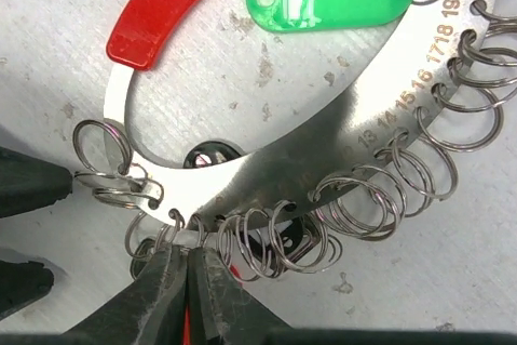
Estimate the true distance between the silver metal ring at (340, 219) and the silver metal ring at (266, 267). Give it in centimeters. The distance is about 3.1cm.
